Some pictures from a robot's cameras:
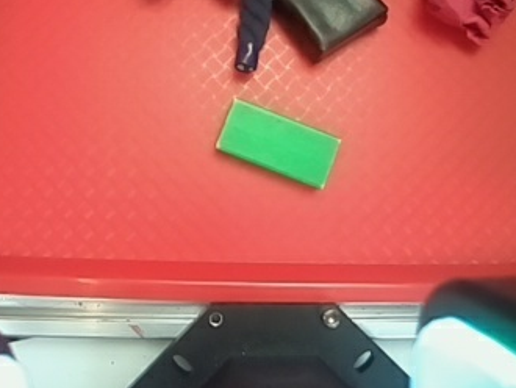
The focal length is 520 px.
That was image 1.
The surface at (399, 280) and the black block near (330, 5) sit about 15 cm from each other.
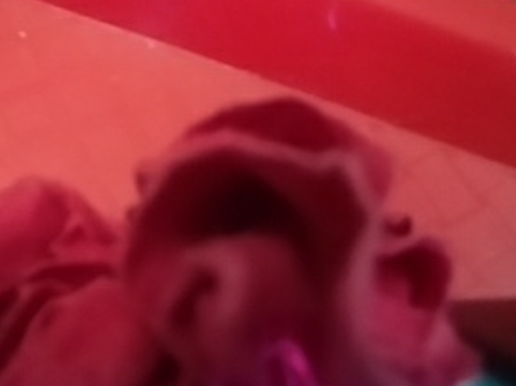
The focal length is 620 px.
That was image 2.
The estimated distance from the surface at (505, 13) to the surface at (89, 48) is 6 cm.
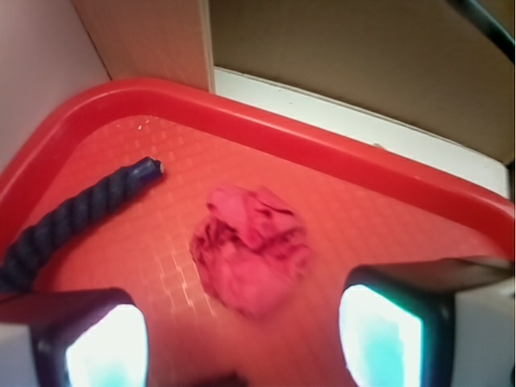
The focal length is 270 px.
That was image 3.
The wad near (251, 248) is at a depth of 10 cm.
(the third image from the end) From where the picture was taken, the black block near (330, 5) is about 27 cm away.
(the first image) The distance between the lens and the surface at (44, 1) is 28 cm.
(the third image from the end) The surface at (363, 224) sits 30 cm from the camera.
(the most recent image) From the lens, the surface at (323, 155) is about 14 cm away.
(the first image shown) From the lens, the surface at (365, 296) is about 29 cm away.
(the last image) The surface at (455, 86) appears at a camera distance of 14 cm.
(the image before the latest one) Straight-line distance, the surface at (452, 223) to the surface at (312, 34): 4 cm.
